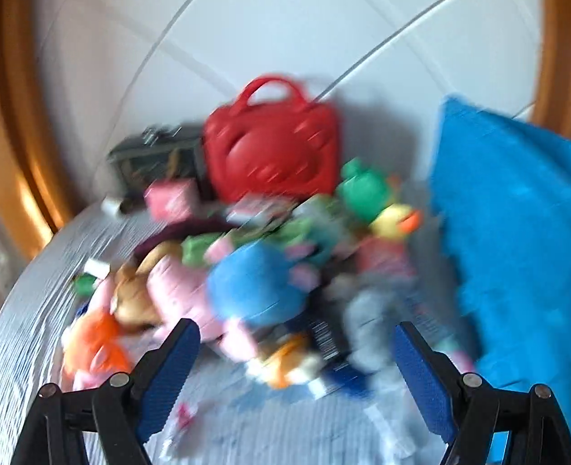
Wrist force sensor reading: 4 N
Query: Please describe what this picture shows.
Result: The picture shows a cluttered pile of colourful, soft-looking toys and other items on a grey surface, with a red case behind them, a large blue object on the right and two dark gripper fingers in the foreground.
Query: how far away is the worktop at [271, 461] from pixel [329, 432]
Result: A straight line from pixel [329, 432] to the worktop at [271, 461] would be 7.9 centimetres long.
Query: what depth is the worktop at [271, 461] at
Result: The depth of the worktop at [271, 461] is 24.2 centimetres.
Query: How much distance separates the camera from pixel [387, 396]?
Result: From the look of it, pixel [387, 396] is 29.0 centimetres from the camera.
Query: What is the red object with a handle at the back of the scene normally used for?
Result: A case of this kind is normally used for storing and carrying items.
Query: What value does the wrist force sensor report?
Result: The wrist force sensor reports 4 N.
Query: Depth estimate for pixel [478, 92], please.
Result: Pixel [478, 92] appears at a camera distance of 55.2 centimetres.
